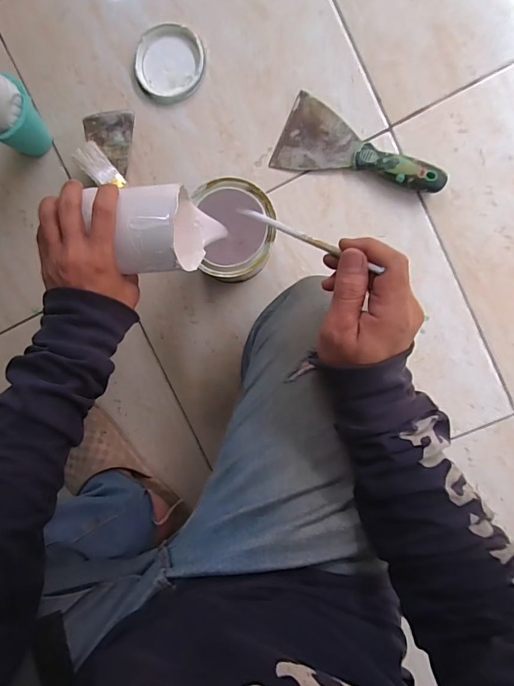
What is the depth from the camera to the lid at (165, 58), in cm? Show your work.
Opposite edges: (169, 22), (169, 104)
True span parallel to the image plane ≈ 10.5 cm
Span in the image = 104 − 22 = 82 px
Focal length ≈ 390 px
Distance from the camera = focal length × true span / span in the image = 390 × 10.5 / 82 = 49.9 cm
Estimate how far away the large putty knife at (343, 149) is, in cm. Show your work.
Opposite edges: (285, 122), (443, 189)
True span parallel to the image plane ≈ 20.9 cm
Span in the image = √((443 − 285)² + (189 − 122)²) = 172 px
Distance from the camera = focal length × true span / span in the image = 390 × 20.9 / 172 = 47.4 cm
